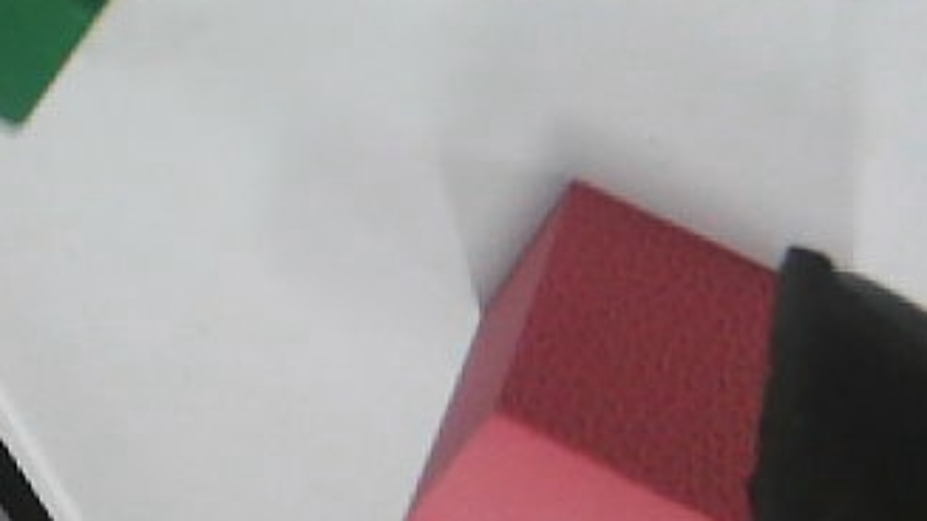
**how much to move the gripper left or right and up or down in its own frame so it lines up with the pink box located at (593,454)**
Move the gripper 5.8 cm to the right and 7.6 cm down.

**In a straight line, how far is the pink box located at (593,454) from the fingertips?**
Distance is 14.1 cm.

